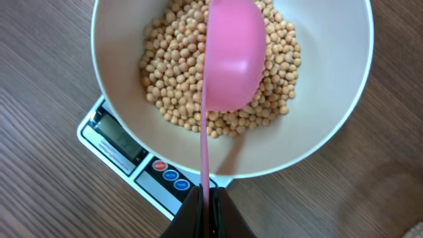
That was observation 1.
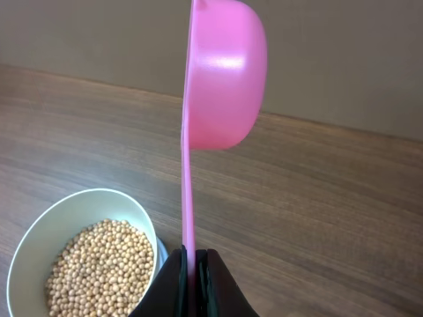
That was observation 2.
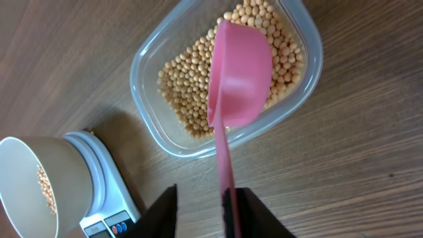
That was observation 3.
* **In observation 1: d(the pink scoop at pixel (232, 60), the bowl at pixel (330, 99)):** 78 mm
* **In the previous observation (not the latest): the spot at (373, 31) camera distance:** 334 mm
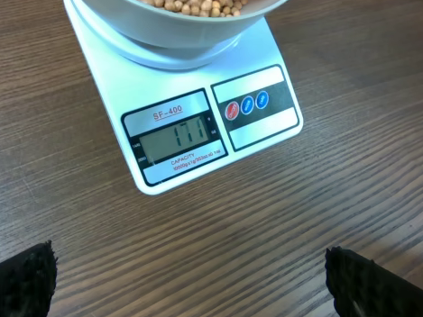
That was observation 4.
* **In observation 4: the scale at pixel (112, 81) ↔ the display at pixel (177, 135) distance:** 59 mm
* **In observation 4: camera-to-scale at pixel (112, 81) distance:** 202 mm
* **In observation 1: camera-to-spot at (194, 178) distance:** 207 mm
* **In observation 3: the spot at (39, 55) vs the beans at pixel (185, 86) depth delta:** 185 mm
